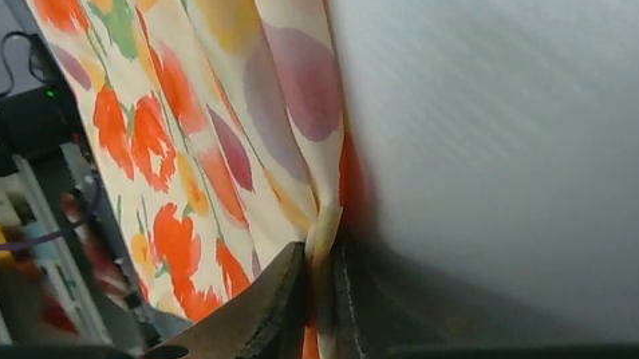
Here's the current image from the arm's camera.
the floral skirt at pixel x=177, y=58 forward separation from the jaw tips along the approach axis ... 0.057 metres
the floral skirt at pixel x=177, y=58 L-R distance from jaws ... left: 0.046 metres
